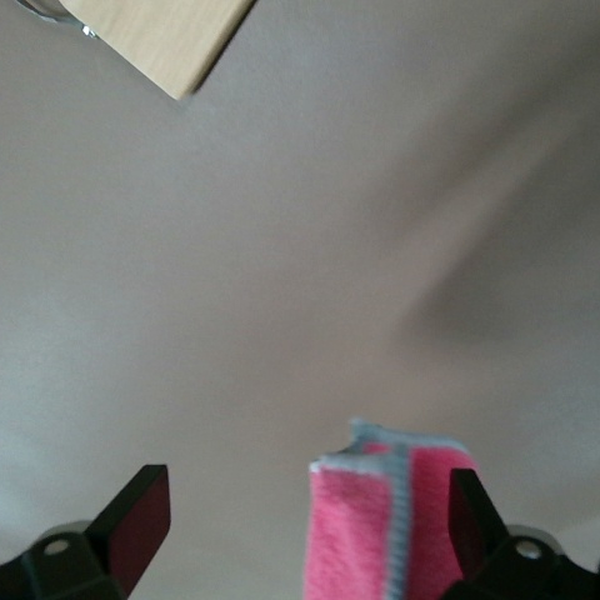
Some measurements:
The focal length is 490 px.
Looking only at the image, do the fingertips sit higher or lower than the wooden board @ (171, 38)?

lower

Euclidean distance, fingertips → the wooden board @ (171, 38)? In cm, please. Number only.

26.4

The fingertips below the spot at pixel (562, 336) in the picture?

yes

